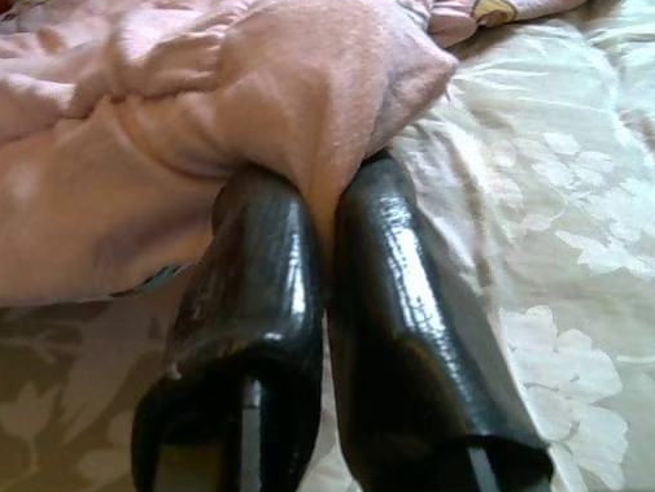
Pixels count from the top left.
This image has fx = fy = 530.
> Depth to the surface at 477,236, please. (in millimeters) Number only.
344
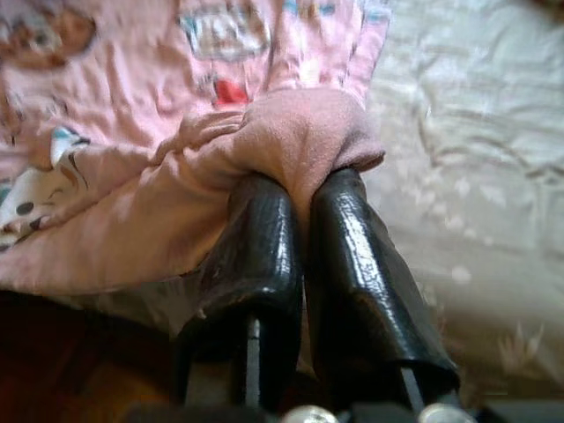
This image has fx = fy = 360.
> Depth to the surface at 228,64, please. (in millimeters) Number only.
606
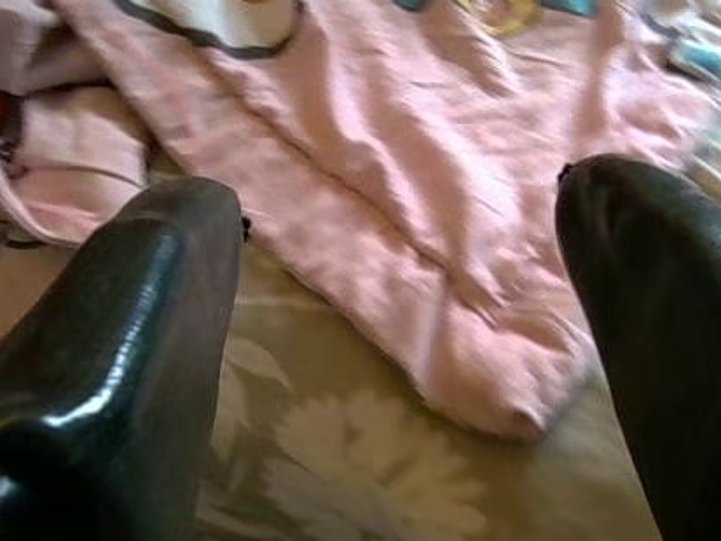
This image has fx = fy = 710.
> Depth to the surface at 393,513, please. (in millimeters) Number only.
306
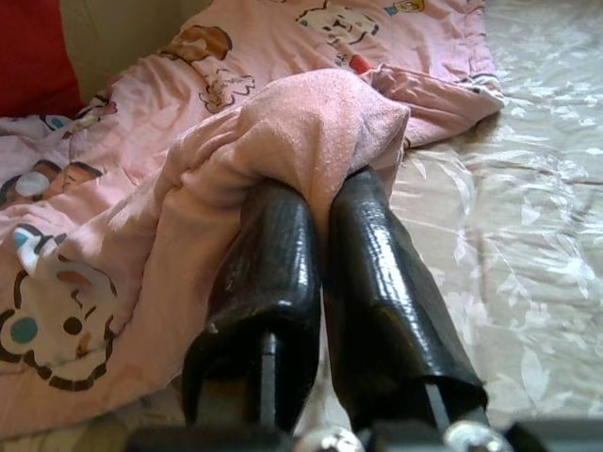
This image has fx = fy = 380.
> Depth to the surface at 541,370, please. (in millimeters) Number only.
350
